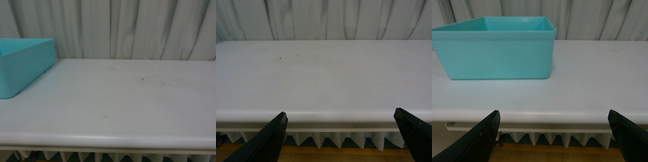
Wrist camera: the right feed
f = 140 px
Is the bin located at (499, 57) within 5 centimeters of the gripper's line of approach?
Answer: no
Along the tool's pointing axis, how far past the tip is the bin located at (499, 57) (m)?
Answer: 0.200
